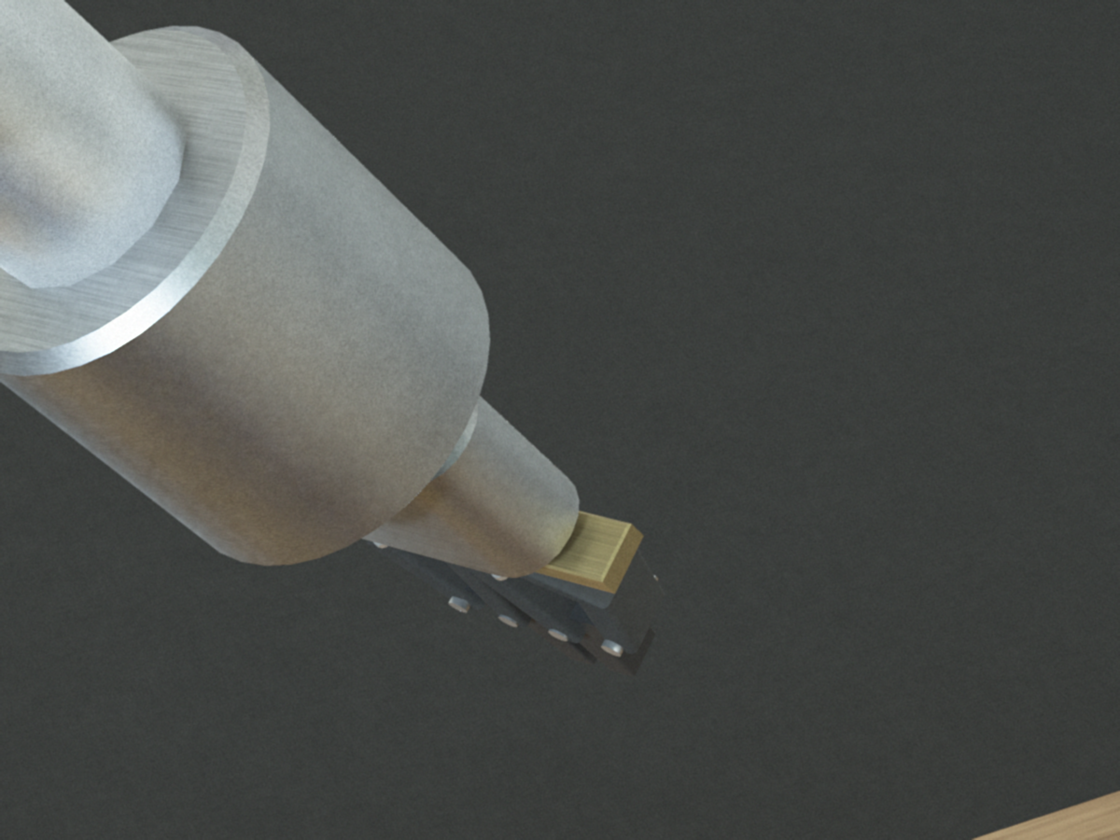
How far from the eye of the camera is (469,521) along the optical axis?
60.5cm

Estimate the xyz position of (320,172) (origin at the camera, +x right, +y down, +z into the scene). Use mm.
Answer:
(-43, -44, 556)

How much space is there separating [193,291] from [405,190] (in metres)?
2.98

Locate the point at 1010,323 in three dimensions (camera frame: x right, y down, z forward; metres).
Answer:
(0.461, -0.099, 3.202)

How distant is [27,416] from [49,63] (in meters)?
2.60

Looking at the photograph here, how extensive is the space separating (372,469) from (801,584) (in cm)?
223.0

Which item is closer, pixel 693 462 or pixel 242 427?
pixel 242 427

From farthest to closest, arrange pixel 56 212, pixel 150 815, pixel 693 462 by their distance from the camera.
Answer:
pixel 693 462
pixel 150 815
pixel 56 212

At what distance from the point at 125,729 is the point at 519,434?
205.4 cm

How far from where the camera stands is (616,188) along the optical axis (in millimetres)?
3497

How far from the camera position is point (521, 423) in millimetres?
3047

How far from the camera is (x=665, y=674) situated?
105.17 inches

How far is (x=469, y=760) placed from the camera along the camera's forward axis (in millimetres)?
2571

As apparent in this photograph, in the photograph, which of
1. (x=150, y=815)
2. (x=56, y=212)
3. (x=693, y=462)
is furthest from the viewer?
(x=693, y=462)

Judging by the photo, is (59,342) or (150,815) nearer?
(59,342)

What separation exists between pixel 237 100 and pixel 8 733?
2133 mm

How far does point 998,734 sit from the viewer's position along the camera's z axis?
2.59 metres

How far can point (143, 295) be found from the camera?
53.4 centimetres

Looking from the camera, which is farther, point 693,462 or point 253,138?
point 693,462

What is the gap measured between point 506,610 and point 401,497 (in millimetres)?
89

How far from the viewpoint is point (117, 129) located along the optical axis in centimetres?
53.3

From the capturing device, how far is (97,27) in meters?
3.93

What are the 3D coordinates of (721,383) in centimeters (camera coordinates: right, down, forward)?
(16.0, -3.7, 310.8)
